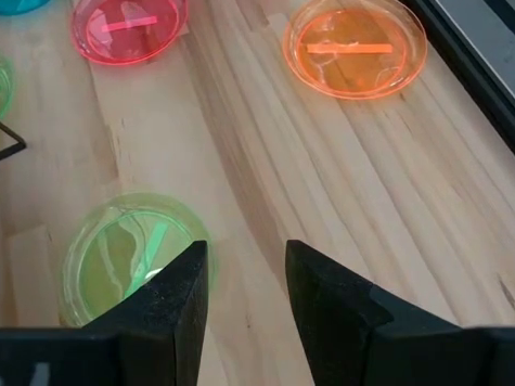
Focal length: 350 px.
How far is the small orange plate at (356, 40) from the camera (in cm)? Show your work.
Physical size ~ 16.1 cm
Edge pixels: (284, 47), (426, 47)
Size in pixels = 426 - 284 = 142 px
Depth = focal length * physical size / size in pixels = 350 * 16.1 / 142 = 39.7 cm
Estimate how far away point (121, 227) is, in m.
0.368
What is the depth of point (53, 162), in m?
0.405
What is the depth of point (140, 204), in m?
0.375
